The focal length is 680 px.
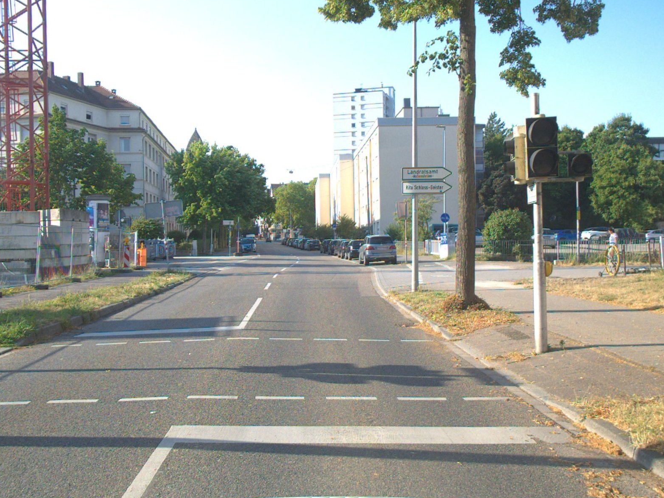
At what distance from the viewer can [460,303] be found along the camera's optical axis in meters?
13.1

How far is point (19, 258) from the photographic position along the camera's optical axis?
32964 millimetres

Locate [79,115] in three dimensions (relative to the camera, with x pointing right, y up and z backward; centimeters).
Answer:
(-2769, 1398, -7414)

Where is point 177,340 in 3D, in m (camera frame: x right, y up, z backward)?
(-2.44, -1.39, -10.77)

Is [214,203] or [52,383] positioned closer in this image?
[52,383]

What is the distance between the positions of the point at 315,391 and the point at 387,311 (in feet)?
25.8

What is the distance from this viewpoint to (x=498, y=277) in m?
24.1

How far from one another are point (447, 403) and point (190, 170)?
61.9 meters

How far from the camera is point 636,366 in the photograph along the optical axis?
25.2ft

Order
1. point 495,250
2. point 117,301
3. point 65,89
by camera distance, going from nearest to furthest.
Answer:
point 117,301 < point 495,250 < point 65,89

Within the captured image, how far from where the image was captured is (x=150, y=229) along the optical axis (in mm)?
65534

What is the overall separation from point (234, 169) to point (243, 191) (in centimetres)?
245

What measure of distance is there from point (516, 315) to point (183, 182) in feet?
192

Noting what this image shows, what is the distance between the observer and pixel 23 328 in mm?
11319

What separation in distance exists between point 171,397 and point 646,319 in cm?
795

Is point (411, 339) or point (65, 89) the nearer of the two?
point (411, 339)

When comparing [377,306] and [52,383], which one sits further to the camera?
[377,306]

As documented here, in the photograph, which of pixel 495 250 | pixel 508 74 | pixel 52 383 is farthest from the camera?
pixel 495 250

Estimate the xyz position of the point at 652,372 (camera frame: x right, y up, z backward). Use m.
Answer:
(3.40, -1.25, -7.36)

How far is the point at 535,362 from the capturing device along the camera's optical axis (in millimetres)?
8492

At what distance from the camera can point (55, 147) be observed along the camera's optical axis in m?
40.8

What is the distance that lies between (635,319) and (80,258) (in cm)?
2739

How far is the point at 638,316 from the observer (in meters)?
11.5
